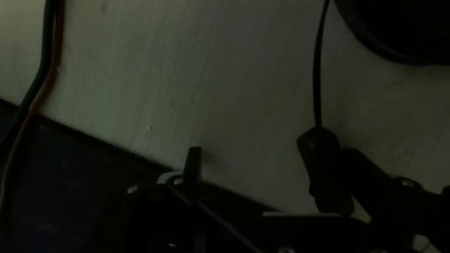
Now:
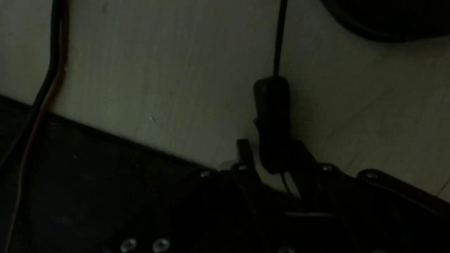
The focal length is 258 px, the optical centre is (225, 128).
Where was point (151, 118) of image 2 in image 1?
[148, 127]
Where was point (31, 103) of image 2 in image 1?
[18, 103]
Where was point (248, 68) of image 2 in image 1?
[257, 81]
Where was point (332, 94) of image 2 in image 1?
[344, 114]
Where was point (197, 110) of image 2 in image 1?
[198, 122]
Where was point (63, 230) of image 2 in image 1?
[48, 238]
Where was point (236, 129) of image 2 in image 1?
[240, 144]
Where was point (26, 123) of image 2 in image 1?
[12, 124]
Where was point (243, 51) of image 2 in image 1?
[253, 63]
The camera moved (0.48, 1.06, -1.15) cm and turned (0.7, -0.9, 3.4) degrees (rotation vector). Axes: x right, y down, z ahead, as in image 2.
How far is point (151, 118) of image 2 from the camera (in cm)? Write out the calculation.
In image 1: (148, 127)
Lens distortion: small
Corrected for the turn = (148, 127) rotated by (-0.7, 0.9, -3.4) degrees = (153, 135)
Shift in y = 135 − 118 = 17 px
Pixels from centre = 135 − 128 = 7 px
Depth = (focal length × move down − pixels from centre × move ahead) ÷ shift = (258 × 1.06 − 7 × (-1.15)) ÷ 17 = (273.48 − (-8.05)) ÷ 17 = 281.53 ÷ 17 = 16.6 cm
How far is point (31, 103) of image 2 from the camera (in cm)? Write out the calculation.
In image 1: (18, 103)
Lens distortion: small
Corrected for the turn = (18, 103) rotated by (-0.7, 0.9, -3.4) degrees = (24, 118)
Shift in y = 118 − 103 = 15 px
Pixels from centre = 118 − 128 = -10 px
Depth = (focal length × move down − pixels from centre × move ahead) ÷ shift = (258 × 1.06 − (-10) × (-1.15)) ÷ 15 = (273.48 − 11.5) ÷ 15 = 261.98 ÷ 15 = 17.5 cm
